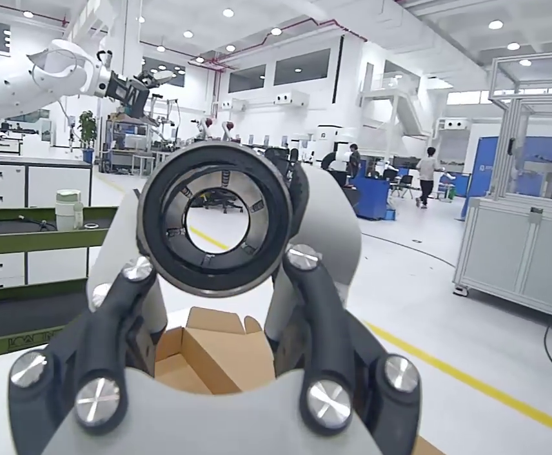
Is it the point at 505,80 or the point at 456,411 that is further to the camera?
the point at 505,80

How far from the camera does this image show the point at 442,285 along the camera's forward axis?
3.161 metres

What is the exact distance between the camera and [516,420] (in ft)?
5.043

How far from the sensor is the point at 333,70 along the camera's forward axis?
23.160 feet

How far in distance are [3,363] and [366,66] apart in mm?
8218

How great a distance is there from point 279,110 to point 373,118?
7.242 ft

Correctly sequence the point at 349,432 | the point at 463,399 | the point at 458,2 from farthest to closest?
the point at 458,2
the point at 463,399
the point at 349,432

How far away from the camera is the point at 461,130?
23.923 ft

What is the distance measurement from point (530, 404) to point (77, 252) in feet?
8.718

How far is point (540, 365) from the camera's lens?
2.024m

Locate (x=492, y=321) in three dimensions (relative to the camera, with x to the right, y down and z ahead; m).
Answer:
(1.610, 0.694, 2.536)

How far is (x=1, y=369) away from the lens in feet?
1.838

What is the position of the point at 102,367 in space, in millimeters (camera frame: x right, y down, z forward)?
(-36, 29, 63)

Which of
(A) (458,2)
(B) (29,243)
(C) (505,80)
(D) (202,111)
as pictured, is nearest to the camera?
(B) (29,243)

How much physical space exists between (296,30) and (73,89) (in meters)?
7.570

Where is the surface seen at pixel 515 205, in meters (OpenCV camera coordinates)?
(1.893, -0.179, 2.618)

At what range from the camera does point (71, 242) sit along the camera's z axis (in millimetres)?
868

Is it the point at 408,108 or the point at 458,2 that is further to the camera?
the point at 408,108

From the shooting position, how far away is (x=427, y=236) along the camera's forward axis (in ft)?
16.648

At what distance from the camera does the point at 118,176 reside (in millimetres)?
5935

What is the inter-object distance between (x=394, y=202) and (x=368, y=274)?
3880 mm

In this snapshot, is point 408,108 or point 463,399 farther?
point 408,108

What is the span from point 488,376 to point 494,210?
4.734 ft
